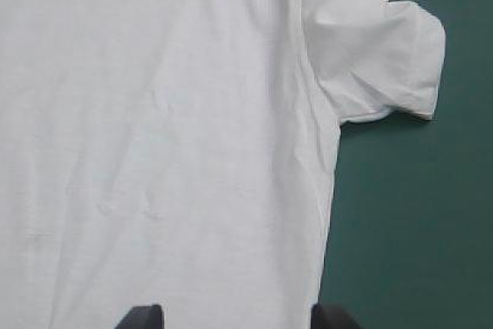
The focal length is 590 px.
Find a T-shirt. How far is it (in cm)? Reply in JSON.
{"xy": [91, 118], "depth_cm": 38.7}
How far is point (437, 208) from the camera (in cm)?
34.8
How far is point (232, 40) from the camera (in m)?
0.421
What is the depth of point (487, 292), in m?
0.320
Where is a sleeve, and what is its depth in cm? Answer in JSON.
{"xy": [374, 48], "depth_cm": 38.4}
